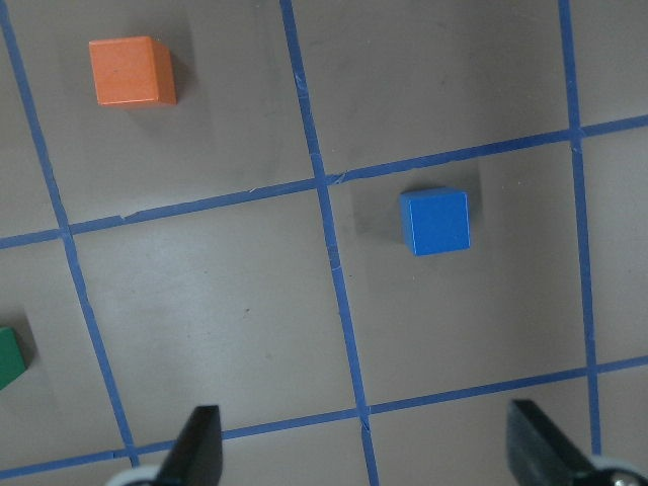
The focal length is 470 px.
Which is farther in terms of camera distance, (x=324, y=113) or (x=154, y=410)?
(x=154, y=410)

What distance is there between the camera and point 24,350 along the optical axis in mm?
463

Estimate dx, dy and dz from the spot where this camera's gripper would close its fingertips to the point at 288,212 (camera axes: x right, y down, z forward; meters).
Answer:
(-0.047, -0.086, 0.276)

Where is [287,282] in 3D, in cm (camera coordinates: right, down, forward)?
(-3.7, 3.8, 45.0)

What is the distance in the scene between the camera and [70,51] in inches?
15.98

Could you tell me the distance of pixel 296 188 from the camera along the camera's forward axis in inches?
17.00

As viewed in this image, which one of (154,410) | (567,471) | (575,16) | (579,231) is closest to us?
(567,471)

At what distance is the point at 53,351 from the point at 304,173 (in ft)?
0.998

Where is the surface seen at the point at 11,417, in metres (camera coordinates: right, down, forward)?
(-0.322, 0.179, 0.478)

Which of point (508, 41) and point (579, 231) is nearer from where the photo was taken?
point (508, 41)

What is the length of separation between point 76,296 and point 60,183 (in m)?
0.108

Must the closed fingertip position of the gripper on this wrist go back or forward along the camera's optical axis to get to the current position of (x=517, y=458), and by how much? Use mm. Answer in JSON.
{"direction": "back", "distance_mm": 23}

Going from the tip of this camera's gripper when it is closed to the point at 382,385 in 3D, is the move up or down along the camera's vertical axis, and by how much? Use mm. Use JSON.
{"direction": "down", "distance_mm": 85}

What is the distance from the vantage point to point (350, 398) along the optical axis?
47.6cm

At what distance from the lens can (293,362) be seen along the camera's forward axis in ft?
1.534

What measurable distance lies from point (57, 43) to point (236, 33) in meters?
0.155

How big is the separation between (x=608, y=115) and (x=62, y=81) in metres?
0.485

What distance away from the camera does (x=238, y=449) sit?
1.600 feet

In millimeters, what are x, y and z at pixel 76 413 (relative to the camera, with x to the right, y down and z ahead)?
(-254, 174, 478)

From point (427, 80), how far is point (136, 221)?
293 millimetres

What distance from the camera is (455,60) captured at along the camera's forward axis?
16.14 inches

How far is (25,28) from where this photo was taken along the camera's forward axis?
1.319 feet

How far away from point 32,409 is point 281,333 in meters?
0.268

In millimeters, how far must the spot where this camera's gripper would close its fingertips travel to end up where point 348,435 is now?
355

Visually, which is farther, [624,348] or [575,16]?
[624,348]

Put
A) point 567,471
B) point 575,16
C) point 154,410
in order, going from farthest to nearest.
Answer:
point 154,410
point 575,16
point 567,471

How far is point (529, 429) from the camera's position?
129 millimetres
